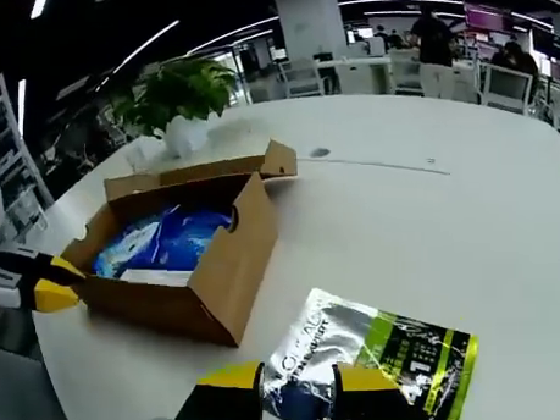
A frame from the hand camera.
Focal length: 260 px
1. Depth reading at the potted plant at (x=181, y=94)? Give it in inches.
24.7 inches
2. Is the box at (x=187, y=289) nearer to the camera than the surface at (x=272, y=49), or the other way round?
the box at (x=187, y=289)
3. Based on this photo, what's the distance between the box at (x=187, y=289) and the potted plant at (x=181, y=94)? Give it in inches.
24.9 inches
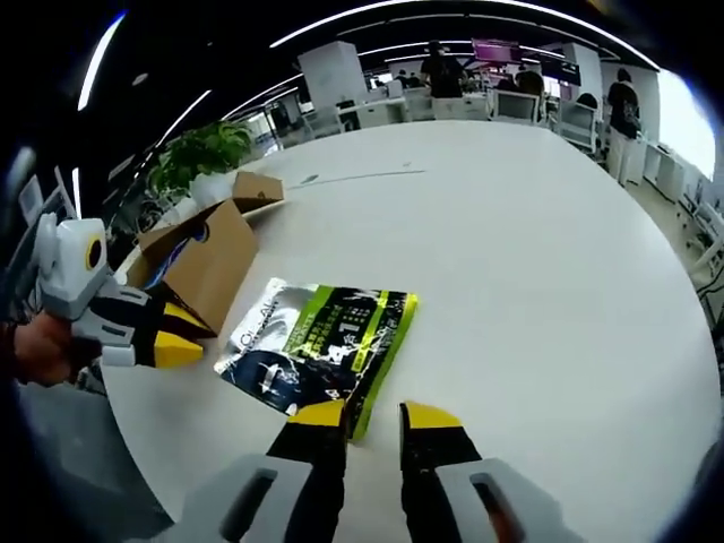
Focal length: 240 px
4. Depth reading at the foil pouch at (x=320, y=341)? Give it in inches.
7.2 inches
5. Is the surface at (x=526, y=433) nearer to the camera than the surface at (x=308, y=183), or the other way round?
the surface at (x=526, y=433)
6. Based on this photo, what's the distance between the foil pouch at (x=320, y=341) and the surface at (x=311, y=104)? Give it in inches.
230.1 inches
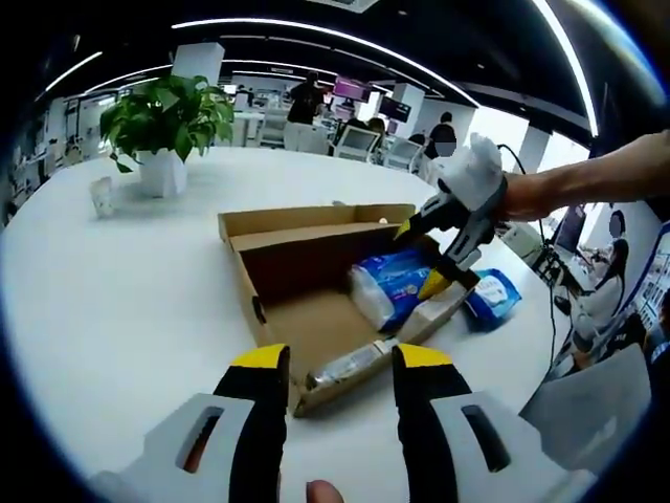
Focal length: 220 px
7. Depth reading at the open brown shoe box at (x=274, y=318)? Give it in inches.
10.0 inches
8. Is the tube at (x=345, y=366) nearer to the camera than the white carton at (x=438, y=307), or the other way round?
the tube
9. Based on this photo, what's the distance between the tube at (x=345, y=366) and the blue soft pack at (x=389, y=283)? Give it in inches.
4.8 inches
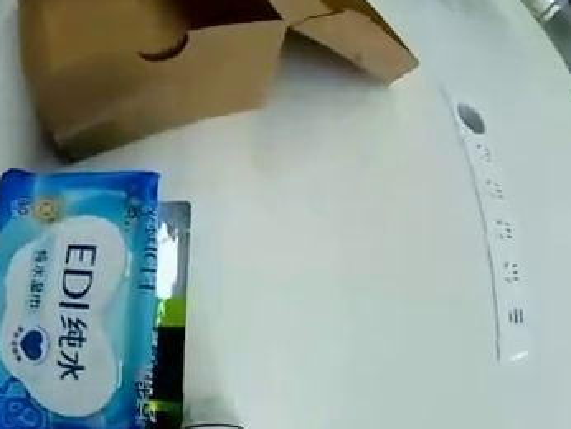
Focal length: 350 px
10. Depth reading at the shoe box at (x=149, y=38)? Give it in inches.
10.7 inches
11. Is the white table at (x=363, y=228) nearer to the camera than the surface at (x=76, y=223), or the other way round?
the surface at (x=76, y=223)
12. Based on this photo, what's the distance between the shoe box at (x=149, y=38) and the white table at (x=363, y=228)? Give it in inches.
9.6 inches
